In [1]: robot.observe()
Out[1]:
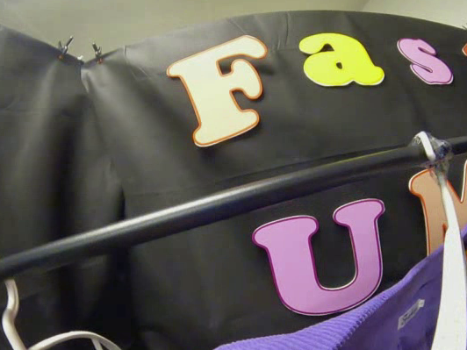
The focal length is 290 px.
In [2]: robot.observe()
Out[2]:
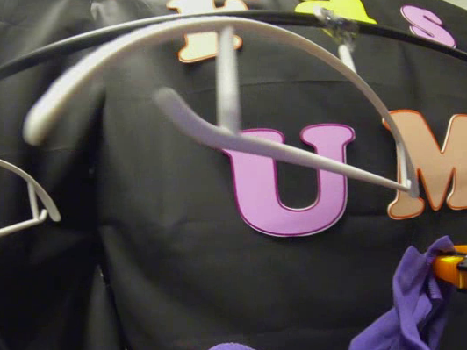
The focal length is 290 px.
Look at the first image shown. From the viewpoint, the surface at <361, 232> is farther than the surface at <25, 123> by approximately 15.9 centimeters.
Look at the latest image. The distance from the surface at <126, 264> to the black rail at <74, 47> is 58.7 centimeters.
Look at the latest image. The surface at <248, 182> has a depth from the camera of 62.1 centimeters.
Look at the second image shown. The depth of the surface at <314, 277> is 58.1 centimeters.
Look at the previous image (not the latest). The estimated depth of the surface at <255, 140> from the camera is 61.6 centimeters.
